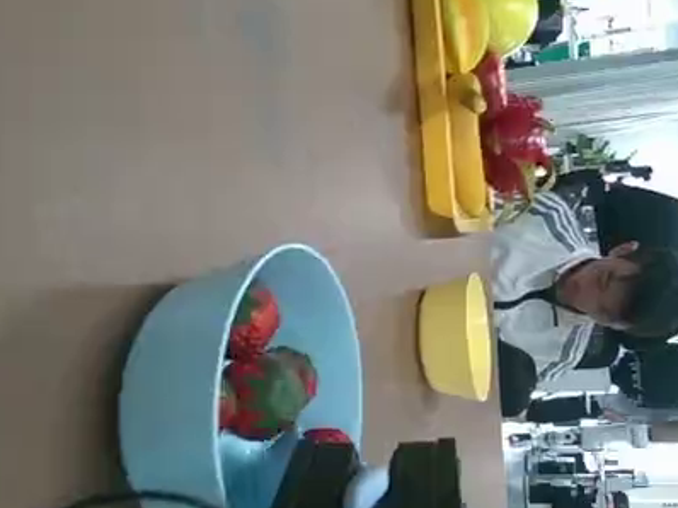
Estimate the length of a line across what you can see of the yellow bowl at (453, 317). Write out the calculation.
Actual size ≈ 10.1 cm
Edge pixels: (451, 281), (457, 395)
Apparent size = sqrt((457 - 451)^2 + (395 - 281)^2) = 114 px
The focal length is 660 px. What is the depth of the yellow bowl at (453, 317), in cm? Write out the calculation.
Depth = focal length * actual size / apparent size = 660 * 10.1 / 114 = 58.5 cm
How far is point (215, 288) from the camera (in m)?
0.220
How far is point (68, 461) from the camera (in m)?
0.198
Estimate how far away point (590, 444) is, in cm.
250.9
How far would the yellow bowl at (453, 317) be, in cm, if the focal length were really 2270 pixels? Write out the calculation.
Depth = focal length * actual size / apparent size = 2270 * 10.1 / 114 = 201.1 cm
